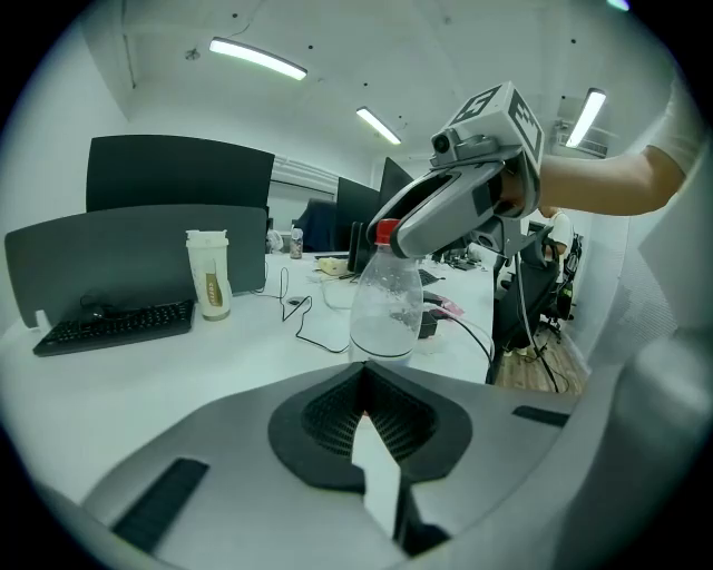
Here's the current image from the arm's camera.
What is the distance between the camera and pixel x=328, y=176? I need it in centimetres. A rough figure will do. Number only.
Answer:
309
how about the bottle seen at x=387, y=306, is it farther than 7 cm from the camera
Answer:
Yep
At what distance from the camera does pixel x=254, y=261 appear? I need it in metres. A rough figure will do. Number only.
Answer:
0.43
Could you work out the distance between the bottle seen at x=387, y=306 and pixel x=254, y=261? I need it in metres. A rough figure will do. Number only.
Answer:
0.45
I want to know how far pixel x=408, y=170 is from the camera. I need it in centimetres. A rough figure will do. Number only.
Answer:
345
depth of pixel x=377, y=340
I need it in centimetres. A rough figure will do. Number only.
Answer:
13
